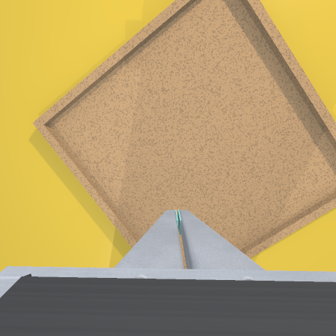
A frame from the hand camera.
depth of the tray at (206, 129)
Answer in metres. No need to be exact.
0.18
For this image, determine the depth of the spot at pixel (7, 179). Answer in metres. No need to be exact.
0.20
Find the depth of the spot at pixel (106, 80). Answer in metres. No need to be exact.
0.18
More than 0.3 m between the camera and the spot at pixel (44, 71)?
no
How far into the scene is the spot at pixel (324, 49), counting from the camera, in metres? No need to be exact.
0.17
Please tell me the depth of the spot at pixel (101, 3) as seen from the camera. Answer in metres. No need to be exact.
0.17
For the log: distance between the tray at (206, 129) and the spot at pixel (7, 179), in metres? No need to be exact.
0.21
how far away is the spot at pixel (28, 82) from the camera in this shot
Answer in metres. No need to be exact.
0.18
